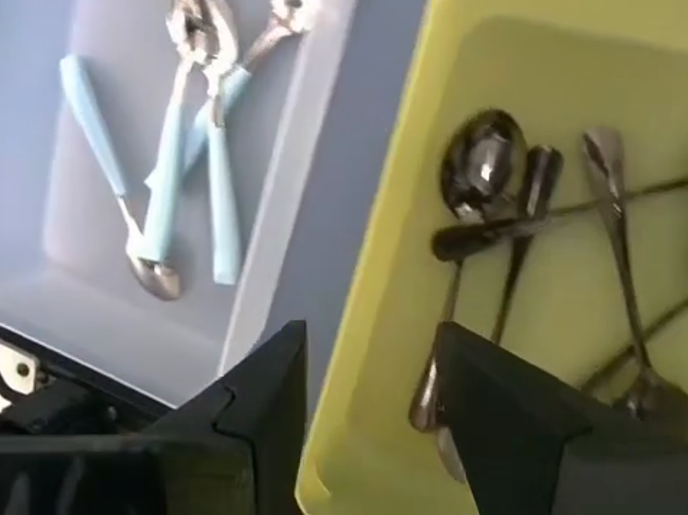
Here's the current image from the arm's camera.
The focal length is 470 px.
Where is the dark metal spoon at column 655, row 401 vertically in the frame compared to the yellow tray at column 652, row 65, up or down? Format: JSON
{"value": "down"}
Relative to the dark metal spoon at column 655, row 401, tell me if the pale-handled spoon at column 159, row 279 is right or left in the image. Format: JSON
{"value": "left"}
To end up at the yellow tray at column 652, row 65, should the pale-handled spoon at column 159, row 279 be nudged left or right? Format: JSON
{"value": "right"}
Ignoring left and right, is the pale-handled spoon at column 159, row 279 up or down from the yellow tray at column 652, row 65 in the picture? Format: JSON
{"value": "down"}
